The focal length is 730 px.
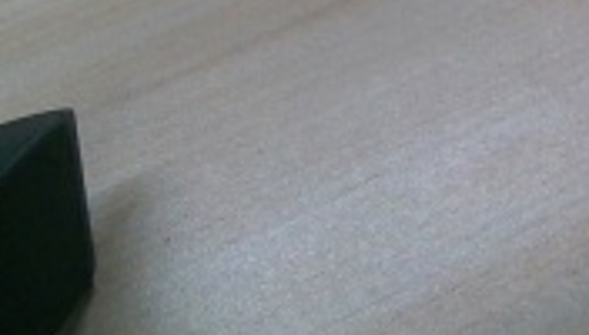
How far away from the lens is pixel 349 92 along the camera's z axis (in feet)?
0.35

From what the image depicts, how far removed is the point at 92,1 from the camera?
0.12 metres

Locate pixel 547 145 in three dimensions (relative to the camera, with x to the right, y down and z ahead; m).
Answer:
(0.037, -0.003, 0.103)

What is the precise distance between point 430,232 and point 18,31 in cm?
7.0

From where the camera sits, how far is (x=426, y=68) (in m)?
0.11

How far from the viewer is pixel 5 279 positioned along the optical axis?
74 mm

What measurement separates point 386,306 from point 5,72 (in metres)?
0.07

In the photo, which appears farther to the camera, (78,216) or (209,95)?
(209,95)

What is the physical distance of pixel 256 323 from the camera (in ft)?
0.32

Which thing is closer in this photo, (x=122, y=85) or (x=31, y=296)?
(x=31, y=296)

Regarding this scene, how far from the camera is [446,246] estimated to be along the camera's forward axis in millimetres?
99

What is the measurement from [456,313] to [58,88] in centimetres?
6.6

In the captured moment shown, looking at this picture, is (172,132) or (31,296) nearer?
(31,296)

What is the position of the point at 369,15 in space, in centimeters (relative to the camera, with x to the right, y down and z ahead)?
(1.2, -2.4, 11.2)

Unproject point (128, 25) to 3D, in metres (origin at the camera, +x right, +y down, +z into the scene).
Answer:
(-0.025, -0.022, 0.114)

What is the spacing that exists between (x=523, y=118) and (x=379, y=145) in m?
0.02

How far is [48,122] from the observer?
0.08 meters

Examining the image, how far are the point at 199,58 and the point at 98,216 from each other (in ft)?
0.09

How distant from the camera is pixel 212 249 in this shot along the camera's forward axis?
102mm

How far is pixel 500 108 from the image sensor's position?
0.346ft
